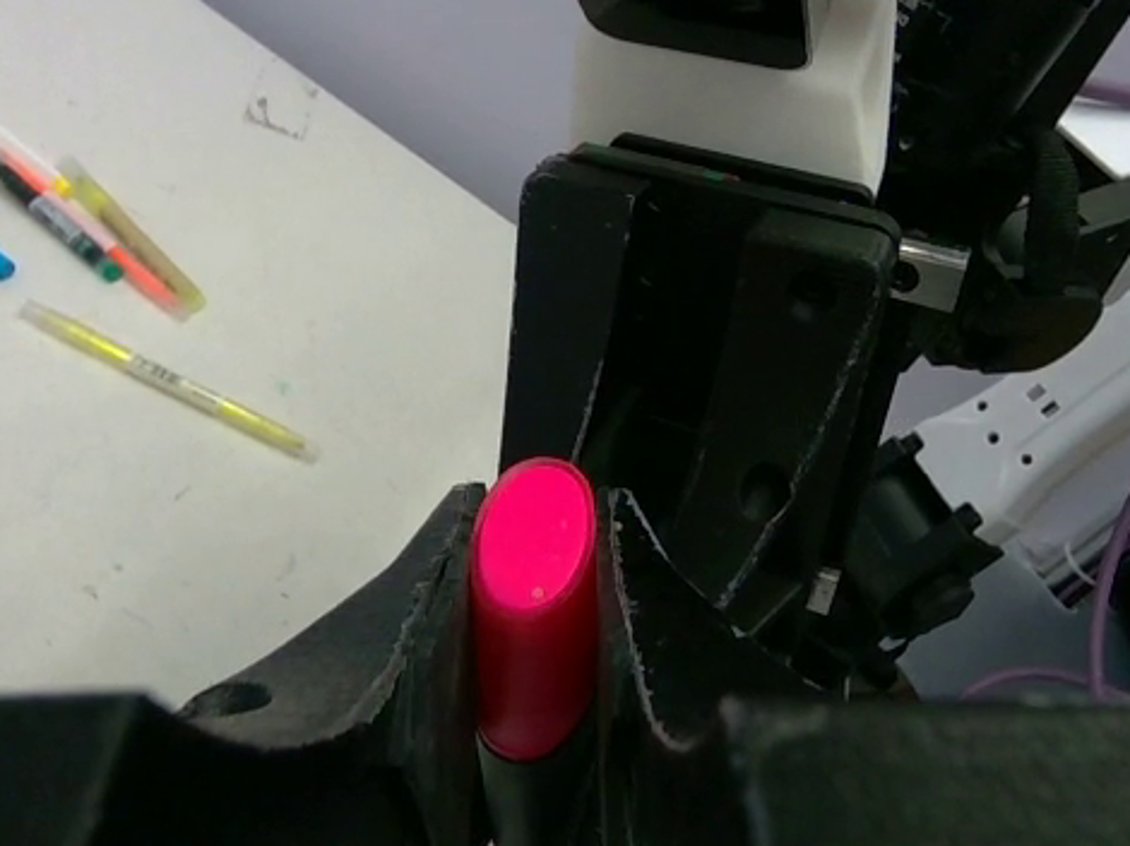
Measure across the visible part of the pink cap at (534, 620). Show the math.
True size ≈ 3.8 cm
Edges: (534, 460), (534, 758)
Size in pixels = 758 - 460 = 298 px
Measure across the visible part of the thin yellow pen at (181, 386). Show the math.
True size ≈ 15.5 cm
Edges: (22, 307), (316, 454)
Size in pixels = √((316 - 22)² + (454 - 307)²) = 329 px
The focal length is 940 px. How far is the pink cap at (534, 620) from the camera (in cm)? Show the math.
Distance = focal length · true size / size in pixels = 940 · 3.8 / 298 = 12.0 cm
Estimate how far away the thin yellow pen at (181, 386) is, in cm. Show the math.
Distance = focal length · true size / size in pixels = 940 · 15.5 / 329 = 44.3 cm
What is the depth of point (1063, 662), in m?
0.717
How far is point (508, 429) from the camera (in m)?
0.164
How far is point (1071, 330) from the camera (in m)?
0.269
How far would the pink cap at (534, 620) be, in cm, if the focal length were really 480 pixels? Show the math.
Distance = focal length · true size / size in pixels = 480 · 3.8 / 298 = 6.1 cm
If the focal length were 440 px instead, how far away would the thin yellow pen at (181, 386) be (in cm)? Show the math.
Distance = focal length · true size / size in pixels = 440 · 15.5 / 329 = 20.7 cm
